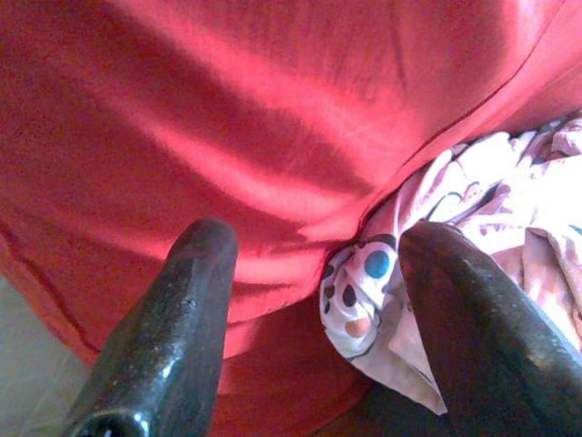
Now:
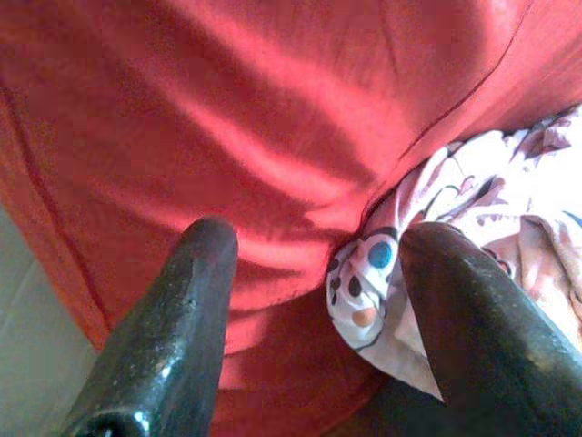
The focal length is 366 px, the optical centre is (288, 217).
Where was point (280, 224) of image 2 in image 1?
[269, 240]
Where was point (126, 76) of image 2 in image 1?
[80, 99]
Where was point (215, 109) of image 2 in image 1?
[191, 134]
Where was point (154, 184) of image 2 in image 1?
[124, 211]
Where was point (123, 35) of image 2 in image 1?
[70, 51]
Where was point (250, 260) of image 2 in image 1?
[237, 278]
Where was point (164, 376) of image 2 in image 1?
on the gripper
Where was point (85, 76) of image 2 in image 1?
[29, 98]
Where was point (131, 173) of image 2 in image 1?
[96, 200]
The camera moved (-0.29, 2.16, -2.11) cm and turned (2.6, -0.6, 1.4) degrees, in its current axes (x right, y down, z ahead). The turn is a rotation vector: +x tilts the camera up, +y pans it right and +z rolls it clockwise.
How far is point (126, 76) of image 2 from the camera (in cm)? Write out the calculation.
Match in image 1: (80, 99)
Lens distortion: small
Corrected for the turn = (80, 99) rotated by (-2.6, 0.6, -1.4) degrees = (85, 123)
Parallax in y = 123 − 76 = 47 px
Pixels from centre = 123 − 217 = -94 px
Depth = (focal length × move down − pixels from centre × move ahead) / parallax = (366 × 2.16 − (-94) × (-2.11)) / 47 = (790.56 − 198.34) / 47 = 592.22 / 47 = 12.6 cm
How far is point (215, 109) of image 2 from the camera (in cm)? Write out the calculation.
Match in image 1: (191, 134)
Lens distortion: small
Corrected for the turn = (191, 134) rotated by (-2.6, 0.6, -1.4) degrees = (194, 154)
Parallax in y = 154 − 109 = 45 px
Pixels from centre = 154 − 217 = -63 px
Depth = (focal length × move down − pixels from centre × move ahead) / parallax = (366 × 2.16 − (-63) × (-2.11)) / 45 = (790.56 − 132.93) / 45 = 657.63 / 45 = 14.6 cm
